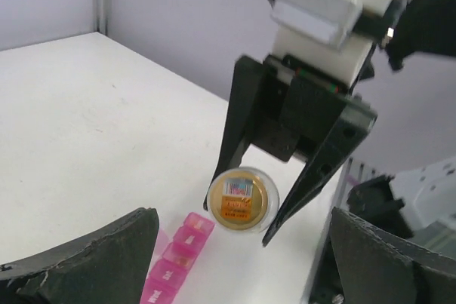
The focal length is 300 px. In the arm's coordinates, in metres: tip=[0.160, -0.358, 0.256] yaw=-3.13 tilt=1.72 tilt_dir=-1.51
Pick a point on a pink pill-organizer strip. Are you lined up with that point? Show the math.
Pink pill-organizer strip: at (175, 274)
Going straight down, the gripper lands: below the picture
Gap right in the picture ≈ -0.018 m
Gap up in the picture ≈ 0.082 m
Picture right, in the arm's axes = (cos(yaw), sin(yaw)) = (cos(-3.13), sin(-3.13)) = (-1.000, -0.012)
Picture up, in the arm's axes = (-sin(yaw), cos(yaw)) = (0.012, -1.000)
Move = gap right * picture right + gap up * picture up = -0.018 * (-1.000, -0.012) + 0.082 * (0.012, -1.000) = (0.019, -0.082) m
Target = tip + move = (0.160, -0.358) + (0.019, -0.082) = (0.179, -0.440) m
Distance to move = sqrt(0.019^2 + (-0.082)^2) = 0.084 m
Lined up (within 0.02 m)? 0.084 >= 0.02, so no
